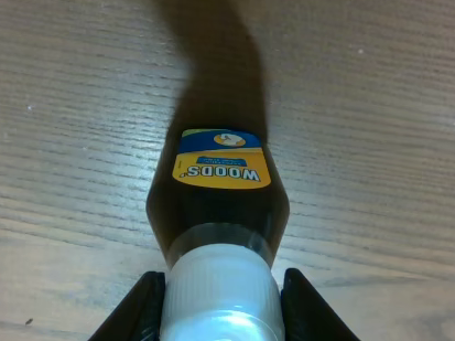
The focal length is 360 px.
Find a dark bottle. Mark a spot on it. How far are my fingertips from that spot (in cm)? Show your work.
Where the fingertips would meet: pixel (209, 289), depth ≈ 9.5 cm
Dark bottle: pixel (216, 201), depth ≈ 10.8 cm
Ahead = object depth − fingertip depth = 10.8 − 9.5 = 1.3 cm
Right of the fingertips ≈ 0.2 cm
Down from the fingertips ≈ -2.2 cm
Total distance = √(ahead² + right² + down²) = √(1.3² + 0.2² + (-2.2)²) = 2.6 cm
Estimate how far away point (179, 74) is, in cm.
16.7
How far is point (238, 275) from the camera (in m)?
0.080
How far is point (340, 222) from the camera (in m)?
0.201
